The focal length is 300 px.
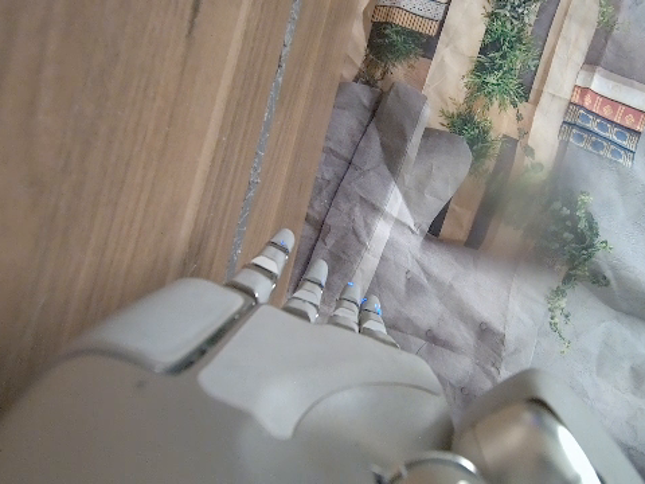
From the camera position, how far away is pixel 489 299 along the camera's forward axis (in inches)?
19.36

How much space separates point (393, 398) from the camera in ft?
0.213

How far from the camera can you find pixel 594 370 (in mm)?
461

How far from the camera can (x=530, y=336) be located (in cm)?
47.8

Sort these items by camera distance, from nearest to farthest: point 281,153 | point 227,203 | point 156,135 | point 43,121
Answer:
point 43,121
point 156,135
point 227,203
point 281,153

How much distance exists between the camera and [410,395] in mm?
66

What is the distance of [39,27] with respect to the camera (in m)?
0.101

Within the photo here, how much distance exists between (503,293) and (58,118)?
568 mm

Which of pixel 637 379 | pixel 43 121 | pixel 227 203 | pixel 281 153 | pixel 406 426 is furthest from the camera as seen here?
pixel 637 379

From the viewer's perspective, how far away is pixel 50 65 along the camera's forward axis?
4.17 inches

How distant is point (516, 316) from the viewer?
485 mm

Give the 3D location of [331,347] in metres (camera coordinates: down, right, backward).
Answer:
(0.025, 0.003, -0.076)

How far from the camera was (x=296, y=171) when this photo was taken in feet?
1.320

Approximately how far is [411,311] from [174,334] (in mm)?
479

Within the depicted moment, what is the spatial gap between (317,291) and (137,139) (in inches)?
3.97

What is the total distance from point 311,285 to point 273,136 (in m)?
0.182

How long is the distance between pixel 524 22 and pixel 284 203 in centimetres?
53.0

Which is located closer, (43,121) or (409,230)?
(43,121)

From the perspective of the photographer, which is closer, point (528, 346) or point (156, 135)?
point (156, 135)

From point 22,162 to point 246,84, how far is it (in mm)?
148

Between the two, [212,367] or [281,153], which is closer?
[212,367]

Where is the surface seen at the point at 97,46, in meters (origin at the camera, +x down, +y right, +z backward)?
(-0.061, -0.075, -0.117)

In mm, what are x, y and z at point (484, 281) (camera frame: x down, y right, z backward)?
(65, 288, -495)
